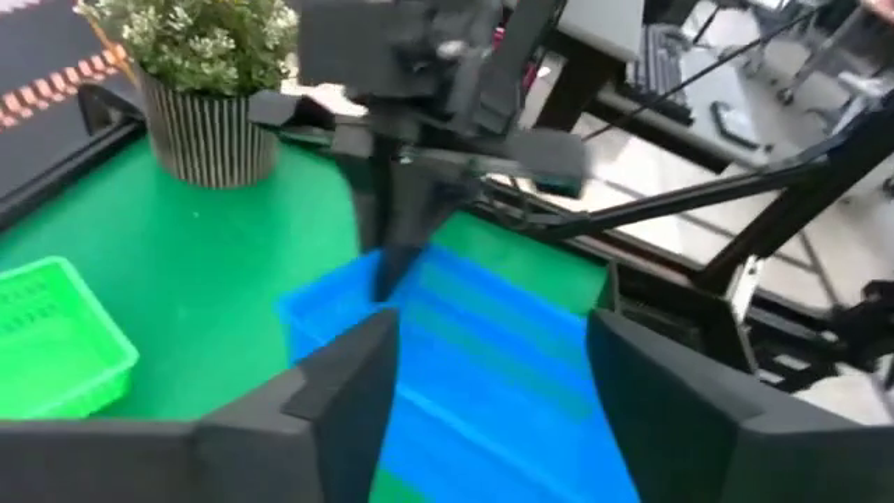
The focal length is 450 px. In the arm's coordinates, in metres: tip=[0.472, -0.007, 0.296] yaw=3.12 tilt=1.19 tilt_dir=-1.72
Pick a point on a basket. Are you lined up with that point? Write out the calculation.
Basket: pixel (66, 350)
Going straight down, the gripper lands: below the image
Offset right in the image ≈ -0.228 m
Offset up in the image ≈ 0.132 m
Image right, in the arm's axes = (cos(yaw), sin(yaw)) = (cos(3.12), sin(3.12)) = (-1.000, 0.022)
Image up, in the arm's axes = (-sin(yaw), cos(yaw)) = (-0.022, -1.000)
Move = offset right · image right + offset up · image up = -0.228 · (-1.000, 0.022) + 0.132 · (-0.022, -1.000) = (0.225, -0.137) m
Target = tip + move = (0.472, -0.007) + (0.225, -0.137) = (0.697, -0.144) m
Distance to move = √(0.225² + (-0.137)²) = 0.263 m
Lined up (within 0.02 m)? 0.263 ≥ 0.02, so no
